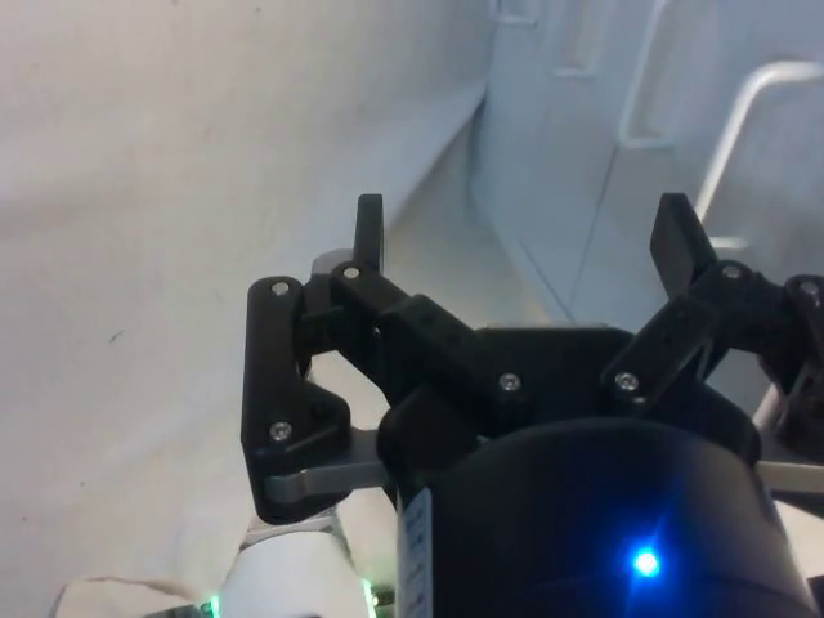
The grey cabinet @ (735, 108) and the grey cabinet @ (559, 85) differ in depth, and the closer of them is the grey cabinet @ (735, 108).
